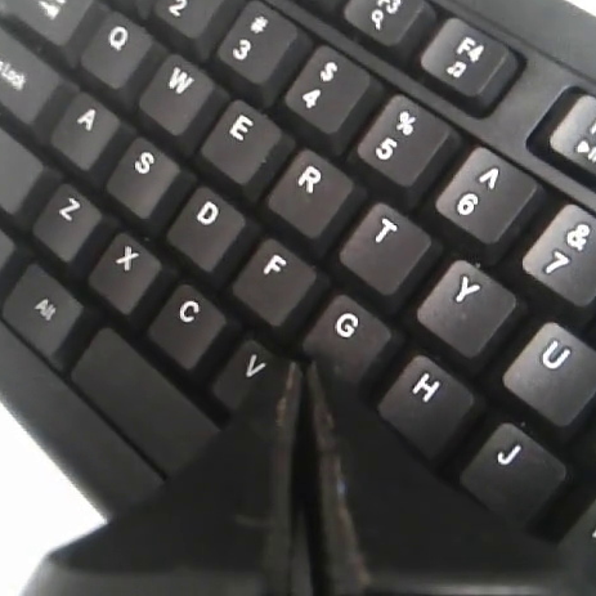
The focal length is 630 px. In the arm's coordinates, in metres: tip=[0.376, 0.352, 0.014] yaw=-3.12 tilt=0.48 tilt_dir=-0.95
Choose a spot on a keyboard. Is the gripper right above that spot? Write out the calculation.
Keyboard: at (162, 184)
Spot straight below the gripper: (311, 431)
Gap right in the image ~ -0.035 m
Gap up in the image ~ 0.051 m
Image right, in the arm's axes = (cos(yaw), sin(yaw)) = (cos(-3.12), sin(-3.12)) = (-1.000, -0.022)
Image up, in the arm's axes = (-sin(yaw), cos(yaw)) = (0.022, -1.000)
Move = gap right * image right + gap up * image up = -0.035 * (-1.000, -0.022) + 0.051 * (0.022, -1.000) = (0.036, -0.050) m
Target = tip + move = (0.376, 0.352) + (0.036, -0.050) = (0.412, 0.302) m
Length of the move = sqrt(0.036**2 + (-0.050)**2) = 0.062 m
Lined up (within 0.02 m)? 0.062 >= 0.02, so no
